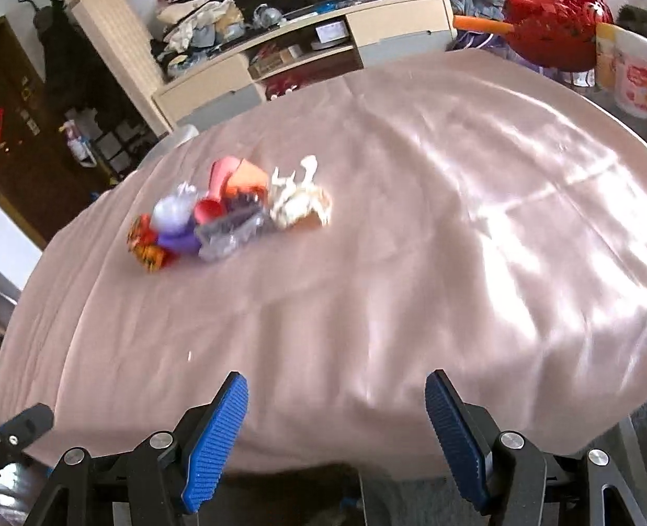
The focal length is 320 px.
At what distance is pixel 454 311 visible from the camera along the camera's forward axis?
0.503ft

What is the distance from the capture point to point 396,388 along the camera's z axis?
0.142 m

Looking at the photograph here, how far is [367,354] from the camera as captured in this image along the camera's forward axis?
156 mm

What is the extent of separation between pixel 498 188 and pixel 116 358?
0.329 meters

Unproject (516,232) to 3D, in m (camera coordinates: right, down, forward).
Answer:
(0.117, -0.022, 0.170)

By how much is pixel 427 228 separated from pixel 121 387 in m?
0.255

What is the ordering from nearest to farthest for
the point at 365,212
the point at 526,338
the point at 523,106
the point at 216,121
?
the point at 526,338 → the point at 365,212 → the point at 523,106 → the point at 216,121

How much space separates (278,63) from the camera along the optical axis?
4.456ft

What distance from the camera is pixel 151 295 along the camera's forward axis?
0.856 ft

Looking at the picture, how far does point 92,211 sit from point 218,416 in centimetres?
68.7

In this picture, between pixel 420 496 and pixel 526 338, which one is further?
pixel 420 496

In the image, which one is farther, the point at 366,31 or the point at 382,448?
the point at 366,31

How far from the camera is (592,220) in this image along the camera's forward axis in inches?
6.05

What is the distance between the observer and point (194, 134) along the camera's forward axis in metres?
1.296

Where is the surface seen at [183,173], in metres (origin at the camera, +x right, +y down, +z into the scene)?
(-0.203, -0.134, 0.428)

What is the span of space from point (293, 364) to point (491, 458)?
4.81 inches

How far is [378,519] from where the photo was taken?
0.345m

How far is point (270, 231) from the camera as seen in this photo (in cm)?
25.3

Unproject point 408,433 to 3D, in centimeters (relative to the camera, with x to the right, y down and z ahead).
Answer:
(4.4, 8.7, 14.6)

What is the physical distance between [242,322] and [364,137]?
0.216 m

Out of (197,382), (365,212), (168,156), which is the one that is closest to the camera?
(197,382)

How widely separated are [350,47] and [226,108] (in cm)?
65.9

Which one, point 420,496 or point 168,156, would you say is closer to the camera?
point 420,496
